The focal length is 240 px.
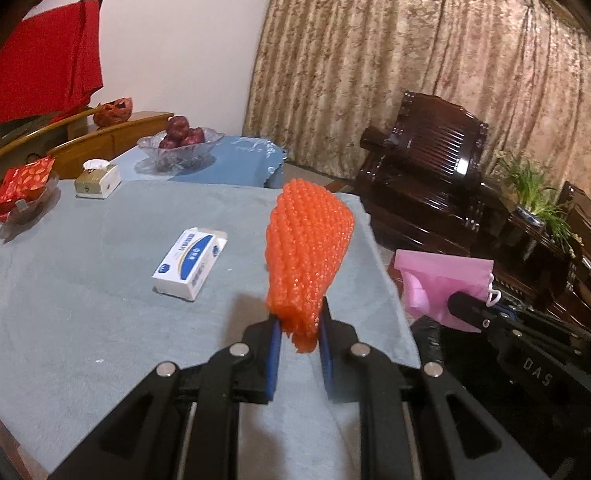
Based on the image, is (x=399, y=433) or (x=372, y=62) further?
(x=372, y=62)

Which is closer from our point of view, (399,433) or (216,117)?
(399,433)

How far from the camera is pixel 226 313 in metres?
0.27

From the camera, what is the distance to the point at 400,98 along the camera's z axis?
1.59 meters

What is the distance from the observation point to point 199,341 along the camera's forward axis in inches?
9.29

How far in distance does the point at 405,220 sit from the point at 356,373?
1320 millimetres

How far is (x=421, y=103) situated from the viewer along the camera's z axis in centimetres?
143.9

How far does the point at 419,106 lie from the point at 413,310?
74.37 inches

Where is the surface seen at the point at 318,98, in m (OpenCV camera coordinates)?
(0.210, -1.326, 1.971)

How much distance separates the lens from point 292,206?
0.498 ft

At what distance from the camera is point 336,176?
2257 millimetres

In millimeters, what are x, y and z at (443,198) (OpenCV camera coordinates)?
(942, -268, 1308)

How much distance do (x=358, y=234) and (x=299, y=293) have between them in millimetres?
330

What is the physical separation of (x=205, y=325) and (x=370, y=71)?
223.2 centimetres

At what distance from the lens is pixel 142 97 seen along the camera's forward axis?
4.235 ft

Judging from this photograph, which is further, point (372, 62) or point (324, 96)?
point (324, 96)

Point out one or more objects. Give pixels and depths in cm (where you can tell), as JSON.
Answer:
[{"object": "potted plant", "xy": [533, 193]}, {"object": "tissue box", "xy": [99, 180], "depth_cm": 41.8}, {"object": "red snack packet", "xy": [22, 189]}, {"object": "grey tablecloth", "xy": [83, 302]}, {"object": "orange foam net sleeve", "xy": [307, 256]}]

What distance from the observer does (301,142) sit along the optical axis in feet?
7.37
